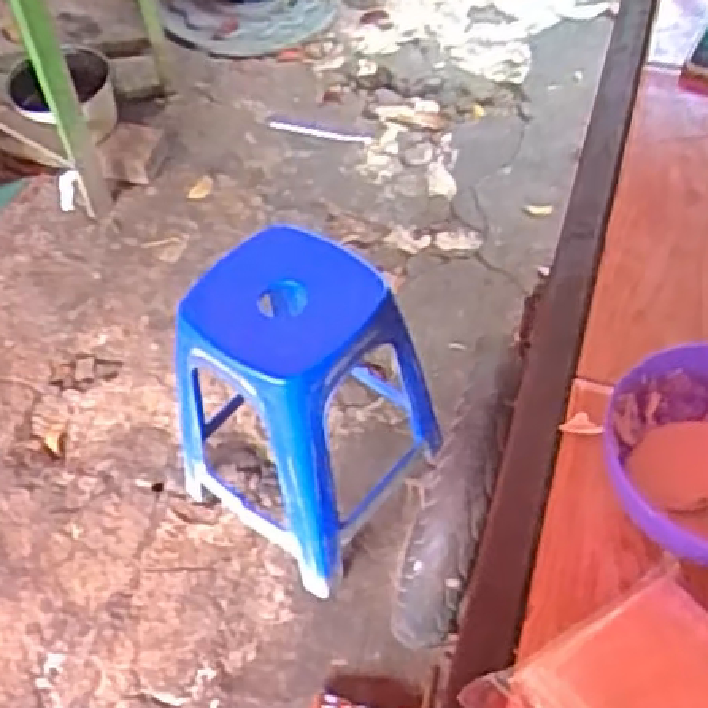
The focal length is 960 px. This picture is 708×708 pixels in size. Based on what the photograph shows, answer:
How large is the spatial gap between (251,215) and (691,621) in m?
1.67

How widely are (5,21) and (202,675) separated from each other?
1868 millimetres

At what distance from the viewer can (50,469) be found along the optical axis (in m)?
1.68

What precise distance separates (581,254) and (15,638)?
3.701 ft

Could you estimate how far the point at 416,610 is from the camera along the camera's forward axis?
119.8 cm

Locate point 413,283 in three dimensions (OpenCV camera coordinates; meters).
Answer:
(0.120, -0.143, 1.959)

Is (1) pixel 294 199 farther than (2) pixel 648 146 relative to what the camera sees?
Yes

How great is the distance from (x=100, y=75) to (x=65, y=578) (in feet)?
4.14

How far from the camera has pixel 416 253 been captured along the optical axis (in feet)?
6.71

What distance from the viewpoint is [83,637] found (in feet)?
4.87

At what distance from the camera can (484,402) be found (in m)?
1.18

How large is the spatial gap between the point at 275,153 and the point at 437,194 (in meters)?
0.40

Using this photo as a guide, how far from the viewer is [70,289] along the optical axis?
78.83 inches

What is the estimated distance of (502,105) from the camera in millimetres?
2356

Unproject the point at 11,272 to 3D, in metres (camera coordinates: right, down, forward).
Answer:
(-0.726, -0.174, 2.007)

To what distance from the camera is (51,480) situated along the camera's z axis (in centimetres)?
166.8

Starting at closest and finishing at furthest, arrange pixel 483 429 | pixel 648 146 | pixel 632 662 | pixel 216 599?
pixel 632 662
pixel 648 146
pixel 483 429
pixel 216 599

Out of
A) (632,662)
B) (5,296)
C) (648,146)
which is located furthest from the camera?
(5,296)

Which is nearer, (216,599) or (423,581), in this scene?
(423,581)

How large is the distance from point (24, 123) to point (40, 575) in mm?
1044

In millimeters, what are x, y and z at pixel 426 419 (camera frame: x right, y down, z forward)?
(114, 105, 1519)

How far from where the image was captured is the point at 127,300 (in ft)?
6.34

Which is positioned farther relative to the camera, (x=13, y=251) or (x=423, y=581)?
(x=13, y=251)
